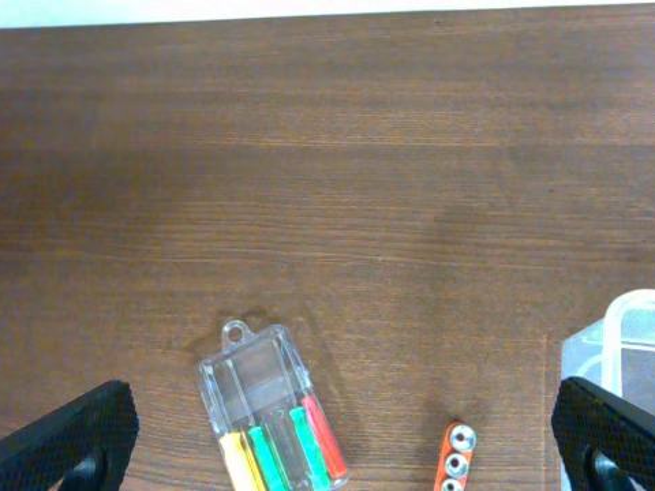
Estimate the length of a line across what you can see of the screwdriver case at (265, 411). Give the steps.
Actual size ~ 7.3 cm
Endpoints: (215, 433), (312, 392)
Apparent size = sqrt((312 - 215)**2 + (433 - 392)**2) = 105 px
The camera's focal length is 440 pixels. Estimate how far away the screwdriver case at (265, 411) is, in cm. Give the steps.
Distance = focal length * actual size / apparent size = 440 * 7.3 / 105 = 30.6 cm
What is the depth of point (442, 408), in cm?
30.2
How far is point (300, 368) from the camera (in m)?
0.31
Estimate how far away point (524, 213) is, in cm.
34.3
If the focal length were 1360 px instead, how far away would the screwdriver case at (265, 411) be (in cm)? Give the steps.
Distance = focal length * actual size / apparent size = 1360 * 7.3 / 105 = 94.6 cm
